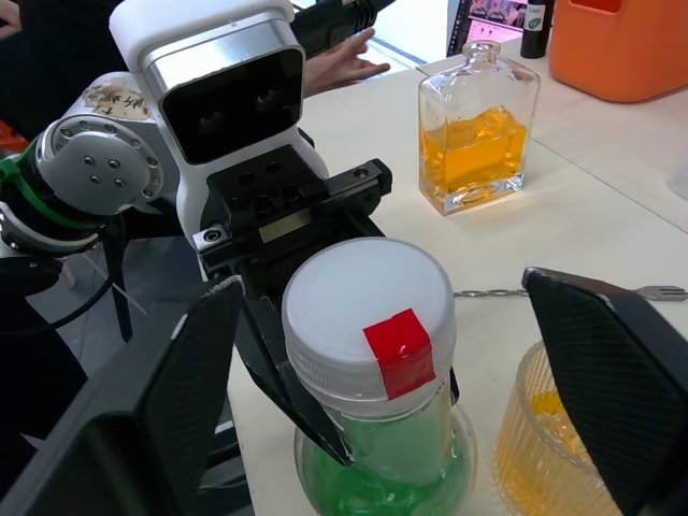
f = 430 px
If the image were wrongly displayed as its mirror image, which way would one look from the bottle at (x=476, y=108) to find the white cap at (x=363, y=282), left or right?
right
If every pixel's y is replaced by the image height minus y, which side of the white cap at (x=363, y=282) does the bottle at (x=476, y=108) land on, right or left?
right
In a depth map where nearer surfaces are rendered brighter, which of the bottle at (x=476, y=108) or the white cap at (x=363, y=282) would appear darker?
the bottle
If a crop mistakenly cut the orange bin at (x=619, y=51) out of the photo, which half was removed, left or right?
right
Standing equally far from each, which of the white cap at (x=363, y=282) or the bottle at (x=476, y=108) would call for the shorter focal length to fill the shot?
the bottle
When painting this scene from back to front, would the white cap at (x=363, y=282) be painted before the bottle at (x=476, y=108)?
no
